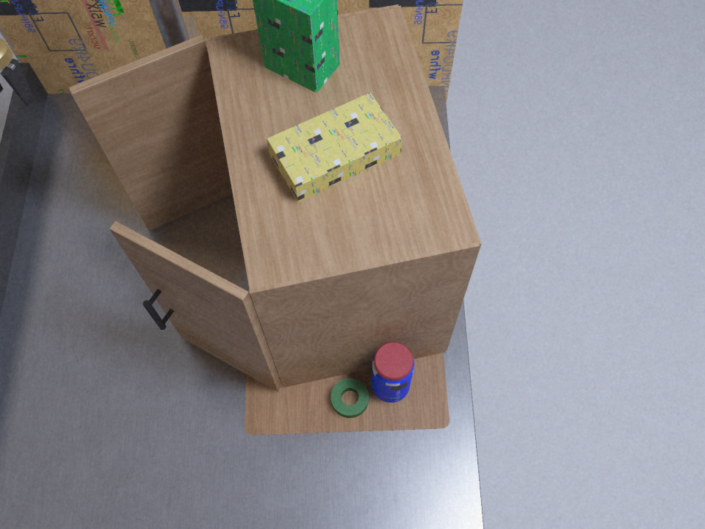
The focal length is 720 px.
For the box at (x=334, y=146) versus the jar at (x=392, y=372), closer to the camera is the box.
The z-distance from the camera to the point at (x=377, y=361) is 118.0 centimeters.
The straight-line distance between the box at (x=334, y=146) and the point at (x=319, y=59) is 13.8 centimeters.
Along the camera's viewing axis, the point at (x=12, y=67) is 118.2 centimeters out.
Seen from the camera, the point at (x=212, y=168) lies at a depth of 138.6 centimeters.
